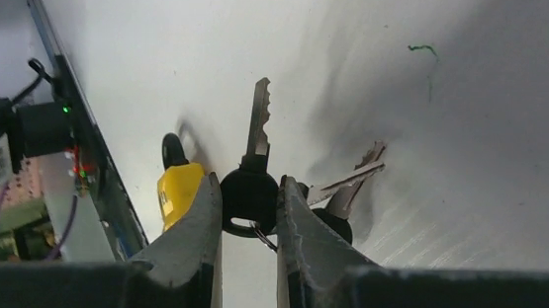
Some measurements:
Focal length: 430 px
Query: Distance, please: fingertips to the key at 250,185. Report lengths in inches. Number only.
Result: 0.3
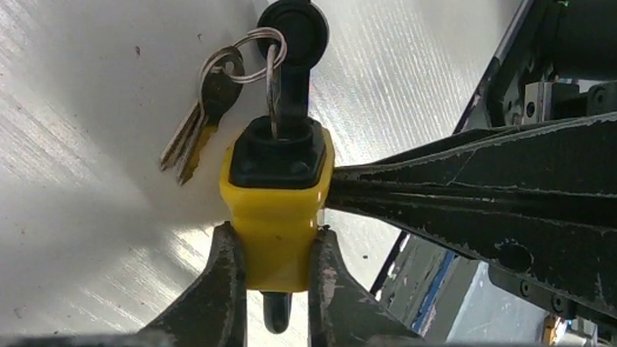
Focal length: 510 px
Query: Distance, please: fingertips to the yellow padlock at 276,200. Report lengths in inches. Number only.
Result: 1.0
